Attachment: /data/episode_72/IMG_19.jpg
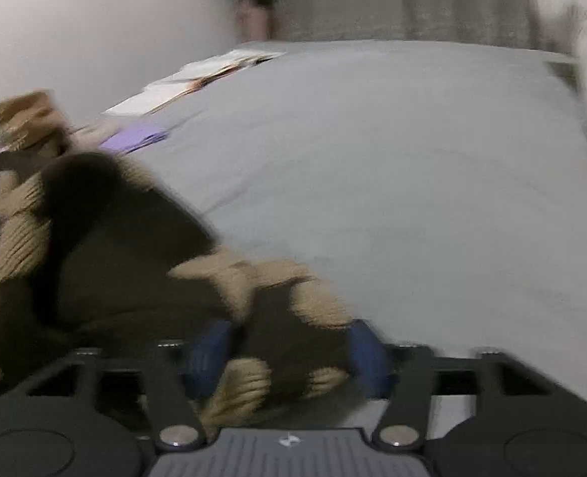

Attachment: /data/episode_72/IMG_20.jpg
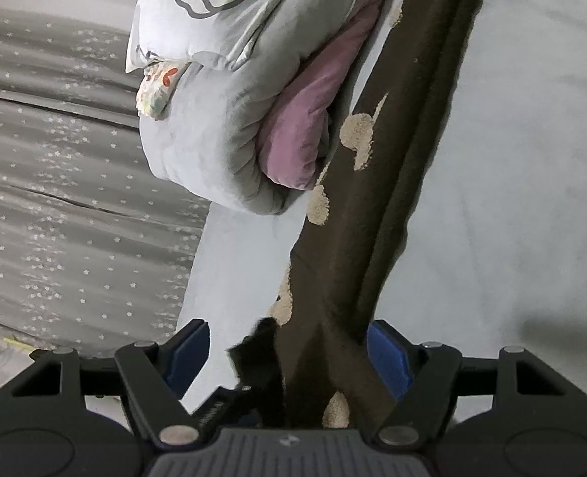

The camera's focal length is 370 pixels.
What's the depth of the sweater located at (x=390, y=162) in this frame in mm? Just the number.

282

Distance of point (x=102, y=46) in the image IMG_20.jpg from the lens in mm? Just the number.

1983

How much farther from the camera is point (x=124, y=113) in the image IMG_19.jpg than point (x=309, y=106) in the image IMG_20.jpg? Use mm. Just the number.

383

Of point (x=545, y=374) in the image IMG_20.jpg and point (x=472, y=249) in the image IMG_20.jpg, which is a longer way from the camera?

point (x=472, y=249) in the image IMG_20.jpg

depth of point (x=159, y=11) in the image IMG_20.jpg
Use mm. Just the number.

491

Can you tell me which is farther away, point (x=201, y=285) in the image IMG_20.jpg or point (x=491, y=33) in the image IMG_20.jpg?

point (x=201, y=285) in the image IMG_20.jpg

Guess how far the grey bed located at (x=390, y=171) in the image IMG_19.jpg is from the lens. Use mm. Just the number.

362

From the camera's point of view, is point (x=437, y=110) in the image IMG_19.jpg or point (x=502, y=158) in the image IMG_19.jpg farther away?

point (x=437, y=110) in the image IMG_19.jpg

